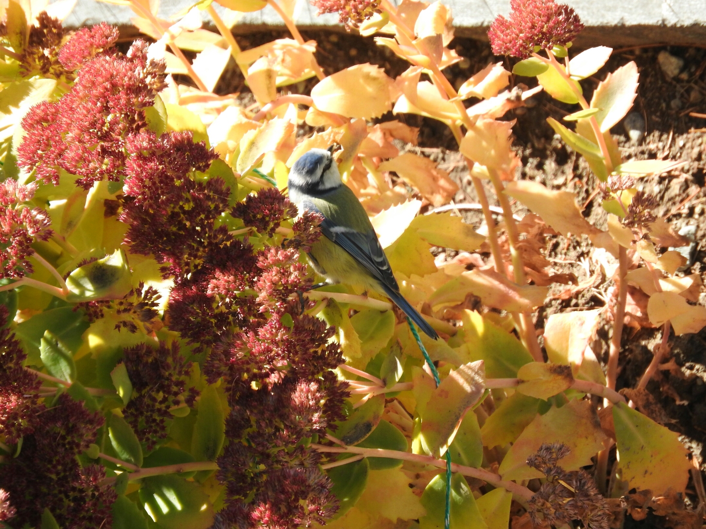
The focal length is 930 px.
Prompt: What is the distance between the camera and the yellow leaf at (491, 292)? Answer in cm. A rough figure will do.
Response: Looks like 53cm.

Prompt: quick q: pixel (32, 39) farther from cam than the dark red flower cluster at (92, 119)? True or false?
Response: True.

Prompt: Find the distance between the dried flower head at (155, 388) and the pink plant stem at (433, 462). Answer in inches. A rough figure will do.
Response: I get 6in.

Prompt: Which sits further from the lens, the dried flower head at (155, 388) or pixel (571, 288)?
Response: Pixel (571, 288) is the farther one.

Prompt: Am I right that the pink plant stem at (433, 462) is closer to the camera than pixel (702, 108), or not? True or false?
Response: True.

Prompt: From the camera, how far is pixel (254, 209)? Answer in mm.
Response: Its depth is about 435mm.

